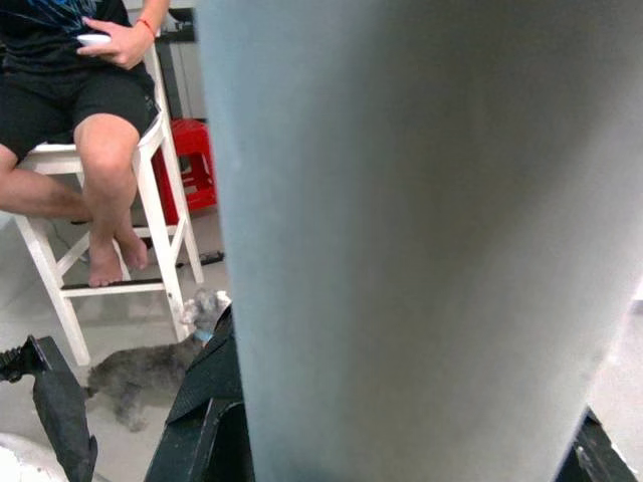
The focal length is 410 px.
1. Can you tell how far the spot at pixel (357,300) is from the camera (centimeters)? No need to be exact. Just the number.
5
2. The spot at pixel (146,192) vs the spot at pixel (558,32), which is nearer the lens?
spot at pixel (558,32)
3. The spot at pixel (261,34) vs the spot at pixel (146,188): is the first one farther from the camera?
no
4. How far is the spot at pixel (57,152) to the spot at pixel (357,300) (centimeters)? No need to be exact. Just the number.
106
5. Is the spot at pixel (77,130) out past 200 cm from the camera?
no
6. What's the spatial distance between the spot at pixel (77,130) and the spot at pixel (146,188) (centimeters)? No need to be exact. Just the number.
19
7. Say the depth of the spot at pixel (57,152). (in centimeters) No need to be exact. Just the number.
91
